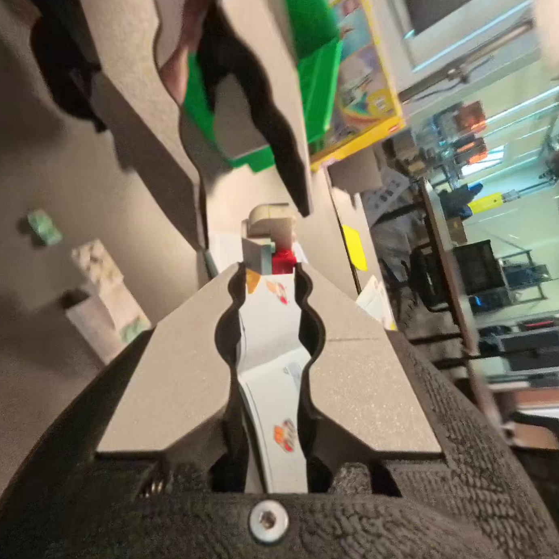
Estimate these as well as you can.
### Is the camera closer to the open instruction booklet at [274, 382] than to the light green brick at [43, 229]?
no

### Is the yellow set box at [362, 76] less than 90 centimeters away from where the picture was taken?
yes

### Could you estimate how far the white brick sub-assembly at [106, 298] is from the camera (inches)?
7

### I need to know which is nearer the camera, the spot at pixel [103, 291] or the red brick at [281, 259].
red brick at [281, 259]

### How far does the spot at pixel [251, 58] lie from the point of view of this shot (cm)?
14

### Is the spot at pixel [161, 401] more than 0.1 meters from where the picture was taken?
no

